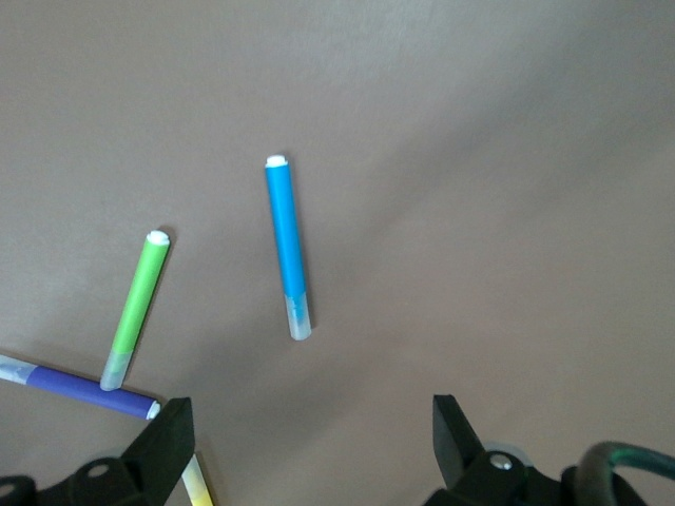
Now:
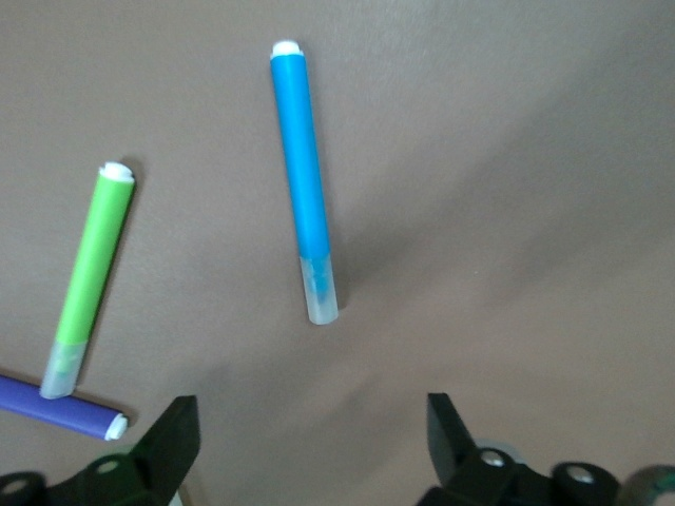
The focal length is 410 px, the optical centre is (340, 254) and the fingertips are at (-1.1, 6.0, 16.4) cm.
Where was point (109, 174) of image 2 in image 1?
[153, 239]
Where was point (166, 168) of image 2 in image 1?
[191, 233]
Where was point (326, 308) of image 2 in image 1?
[303, 328]
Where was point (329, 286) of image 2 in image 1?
[305, 314]
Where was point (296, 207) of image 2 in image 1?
[283, 262]
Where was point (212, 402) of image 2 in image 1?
[220, 392]
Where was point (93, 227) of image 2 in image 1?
[141, 275]
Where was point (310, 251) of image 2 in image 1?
[292, 292]
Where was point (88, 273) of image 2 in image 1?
[137, 305]
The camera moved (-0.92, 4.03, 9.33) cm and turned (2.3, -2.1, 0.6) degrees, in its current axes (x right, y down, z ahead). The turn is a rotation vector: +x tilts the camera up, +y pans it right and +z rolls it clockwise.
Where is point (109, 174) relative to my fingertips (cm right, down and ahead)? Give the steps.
Same point in image 1: (153, 239)
Lens distortion: small
Without the rotation = (153, 239) rotated by (-2.3, 2.1, -0.6) degrees = (171, 257)
Shift in y = 257 - 174 = 83 px
Pixels from centre = 257 - 254 = 3 px
Depth = (focal length * move down - pixels from centre * move ahead) / shift = (410 * 4.03 - 3 * 9.33) / 83 = (1652.3 - 27.99) / 83 = 1624.31 / 83 = 19.6 cm
Right of the camera = (x - centre x) * depth / focal length = (109 - 340) * 19.6 / 410 = -11.0 cm
Down from the camera = (y - centre y) * depth / focal length = (174 - 254) * 19.6 / 410 = -3.8 cm
Offset = (right, down, depth) - fingertips = (-11.0, -3.8, 19.6) - (-1.1, 6.0, 16.4) = (-9.9, -9.8, 3.2) cm
Between the fingers? no
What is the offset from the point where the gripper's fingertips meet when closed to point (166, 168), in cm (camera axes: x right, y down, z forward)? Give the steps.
Same point in image 1: (191, 233)
Lens distortion: small
Without the rotation = (191, 233) rotated by (-2.3, 2.1, -0.6) degrees = (208, 251)
Shift in y = 251 - 168 = 83 px
Pixels from centre = 251 - 254 = -3 px
Depth = (focal length * move down - pixels from centre * move ahead) / shift = (410 * 4.03 - (-3) * 9.33) / 83 = (1652.3 - (-27.99)) / 83 = 1680.29 / 83 = 20.2 cm
Right of the camera = (x - centre x) * depth / focal length = (166 - 340) * 20.2 / 410 = -8.6 cm
Down from the camera = (y - centre y) * depth / focal length = (168 - 254) * 20.2 / 410 = -4.2 cm
Offset = (right, down, depth) - fingertips = (-8.6, -4.2, 20.2) - (-1.1, 6.0, 16.4) = (-7.5, -10.2, 3.8) cm
Between the fingers? no
